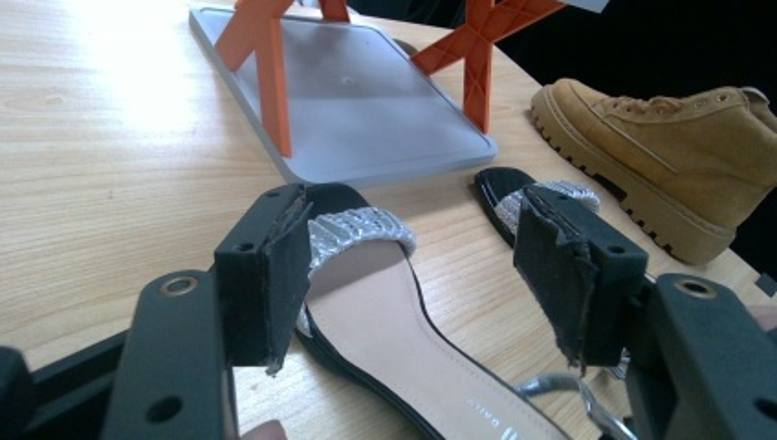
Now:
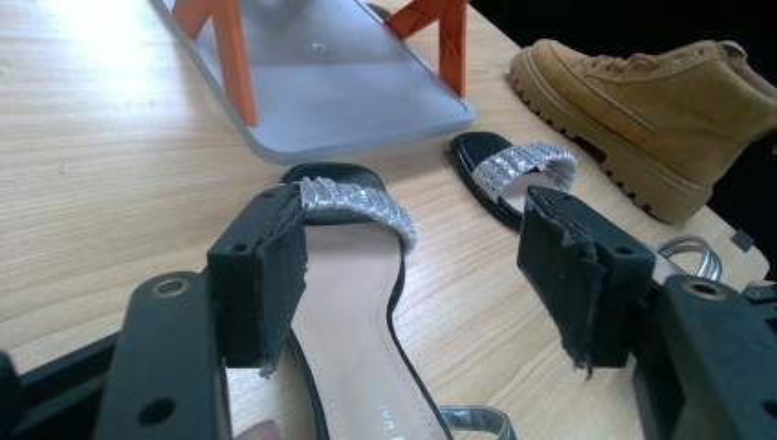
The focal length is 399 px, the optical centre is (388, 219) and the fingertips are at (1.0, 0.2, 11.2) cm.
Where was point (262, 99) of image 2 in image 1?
[296, 130]
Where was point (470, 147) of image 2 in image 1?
[493, 182]
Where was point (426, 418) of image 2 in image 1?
out of view
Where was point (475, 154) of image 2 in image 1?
[499, 189]
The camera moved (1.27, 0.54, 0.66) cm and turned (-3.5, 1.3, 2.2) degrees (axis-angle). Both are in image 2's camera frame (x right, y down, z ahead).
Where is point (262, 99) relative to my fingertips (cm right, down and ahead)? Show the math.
Same point in image 1: (296, 130)
Lens distortion: small
Without the rotation = (296, 130) rotated by (3.5, -1.3, -2.2) degrees = (281, 107)
Parallax in x = 281 - 262 = 19 px
Pixels from centre = 281 - 388 = -107 px
Depth = (focal length * move right - pixels from centre * move ahead) / parallax = (399 * 1.27 - (-107) * 0.66) / 19 = (506.73 - (-70.62)) / 19 = 577.35 / 19 = 30.4 cm
Right of the camera = (x - centre x) * depth / focal length = (262 - 388) * 30.4 / 399 = -9.6 cm
Down from the camera = (y - centre y) * depth / focal length = (99 - 219) * 30.4 / 399 = -9.1 cm
From the fingertips = (right, down, depth) - fingertips = (-9.6, -9.1, 30.4) - (1.0, 0.2, 11.2) = (-10.6, -9.3, 19.2) cm
Between the fingers? no
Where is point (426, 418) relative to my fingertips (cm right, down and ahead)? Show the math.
Same point in image 1: out of view, so can't triangulate
Depth ≈ 15.7 cm
Right of the camera = (x - centre x) * depth / focal length = (426 - 388) * 15.7 / 399 = 1.5 cm
Down from the camera = (y - centre y) * depth / focal length = (418 - 219) * 15.7 / 399 = 7.8 cm
From the fingertips = (right, down, depth) - fingertips = (1.5, 7.8, 15.7) - (1.0, 0.2, 11.2) = (0.5, 7.6, 4.5) cm
Between the fingers? no
